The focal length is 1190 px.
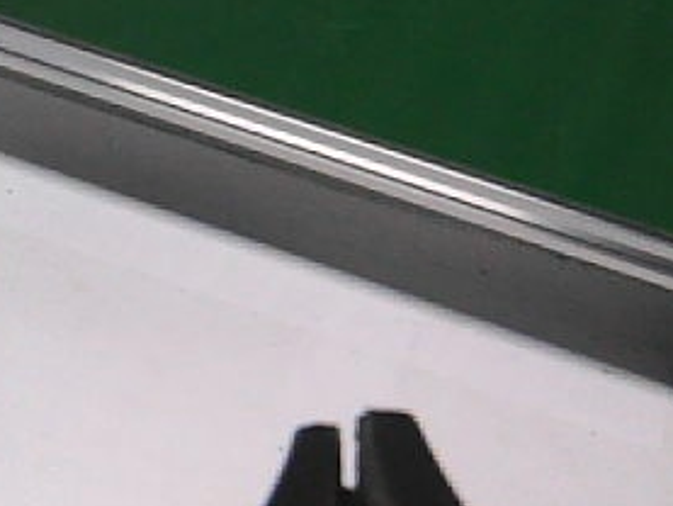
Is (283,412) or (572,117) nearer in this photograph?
(572,117)

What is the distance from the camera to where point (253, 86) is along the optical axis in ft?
1.027

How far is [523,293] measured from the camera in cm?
35.3

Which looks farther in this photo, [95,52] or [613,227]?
[95,52]

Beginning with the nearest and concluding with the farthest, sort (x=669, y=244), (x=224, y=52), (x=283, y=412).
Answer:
(x=669, y=244) < (x=224, y=52) < (x=283, y=412)

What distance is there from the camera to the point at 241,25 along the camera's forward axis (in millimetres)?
323

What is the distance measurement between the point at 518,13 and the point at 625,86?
0.036 metres

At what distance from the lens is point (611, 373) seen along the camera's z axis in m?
0.348

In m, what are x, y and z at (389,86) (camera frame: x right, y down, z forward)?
(0.014, -0.044, 0.313)

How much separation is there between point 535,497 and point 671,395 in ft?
0.168

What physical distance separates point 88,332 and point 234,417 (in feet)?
0.168

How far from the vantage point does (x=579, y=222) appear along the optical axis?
0.298 meters

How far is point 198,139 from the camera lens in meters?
0.329

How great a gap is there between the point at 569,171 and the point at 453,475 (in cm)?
9.1

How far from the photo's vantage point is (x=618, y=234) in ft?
0.970

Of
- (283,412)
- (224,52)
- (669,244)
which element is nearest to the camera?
(669,244)

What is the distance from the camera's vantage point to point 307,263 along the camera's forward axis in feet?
1.195

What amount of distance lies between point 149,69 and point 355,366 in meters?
0.103

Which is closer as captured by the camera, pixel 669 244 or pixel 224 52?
pixel 669 244

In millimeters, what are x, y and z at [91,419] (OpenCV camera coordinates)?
(-69, 46, 340)

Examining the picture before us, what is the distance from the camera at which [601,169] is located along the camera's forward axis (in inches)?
11.80

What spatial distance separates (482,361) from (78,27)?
0.148 meters

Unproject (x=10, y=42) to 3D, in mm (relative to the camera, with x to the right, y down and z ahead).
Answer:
(-90, -58, 331)
